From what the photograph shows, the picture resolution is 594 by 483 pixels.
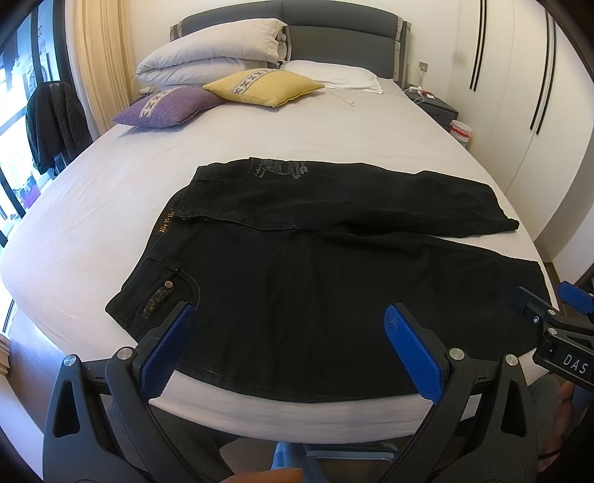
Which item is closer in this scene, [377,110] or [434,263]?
[434,263]

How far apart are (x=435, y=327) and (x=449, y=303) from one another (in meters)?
0.06

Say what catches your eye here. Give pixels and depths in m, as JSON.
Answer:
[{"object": "flat black pants", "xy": [316, 268], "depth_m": 0.356}]

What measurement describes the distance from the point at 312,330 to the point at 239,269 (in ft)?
0.47

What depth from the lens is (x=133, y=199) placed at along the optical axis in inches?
21.28

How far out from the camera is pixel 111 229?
468 millimetres

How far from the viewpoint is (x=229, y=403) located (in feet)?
0.80

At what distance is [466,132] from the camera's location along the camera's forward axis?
1529mm

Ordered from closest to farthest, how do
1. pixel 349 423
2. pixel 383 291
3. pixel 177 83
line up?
pixel 349 423, pixel 383 291, pixel 177 83

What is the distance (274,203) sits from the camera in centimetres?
45.2

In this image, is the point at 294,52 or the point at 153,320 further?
the point at 294,52

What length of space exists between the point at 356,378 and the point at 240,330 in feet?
0.54

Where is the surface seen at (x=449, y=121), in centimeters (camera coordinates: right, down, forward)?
(168.2, -133.6, 172.6)

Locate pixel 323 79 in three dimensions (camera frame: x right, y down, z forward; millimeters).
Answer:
(242, -1214, 1329)

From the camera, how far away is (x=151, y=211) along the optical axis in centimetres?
50.5

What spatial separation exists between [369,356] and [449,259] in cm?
24.7

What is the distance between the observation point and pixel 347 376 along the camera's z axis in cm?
25.7

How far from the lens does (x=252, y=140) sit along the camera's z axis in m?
0.70
